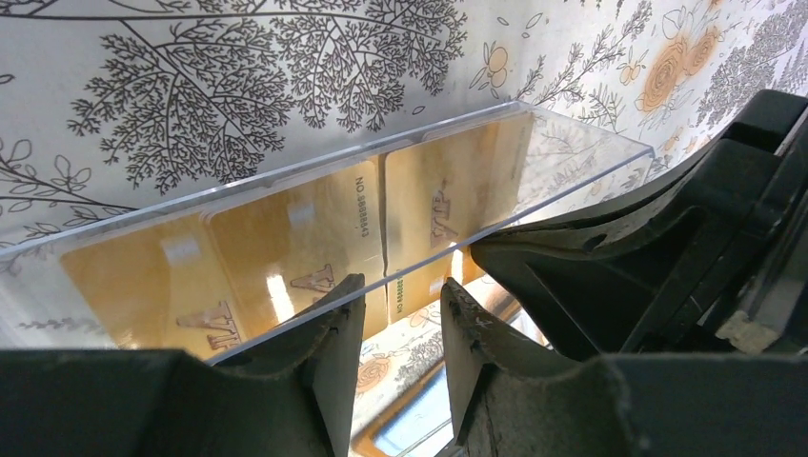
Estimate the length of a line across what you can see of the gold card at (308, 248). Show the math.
Real size ≈ 5.3 cm
Opposite edges: (227, 276), (379, 225)
Size in the image = sqrt((379 - 227)^2 + (276 - 225)^2) = 160 px
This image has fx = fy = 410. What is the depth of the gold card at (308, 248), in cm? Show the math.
Distance from the camera = focal length * real size / size in the image = 410 * 5.3 / 160 = 13.6 cm
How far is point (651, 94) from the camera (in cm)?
25.2
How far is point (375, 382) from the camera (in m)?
0.234
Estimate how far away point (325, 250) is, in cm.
14.2
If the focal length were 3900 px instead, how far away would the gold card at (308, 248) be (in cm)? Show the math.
Distance from the camera = focal length * real size / size in the image = 3900 * 5.3 / 160 = 129.2 cm
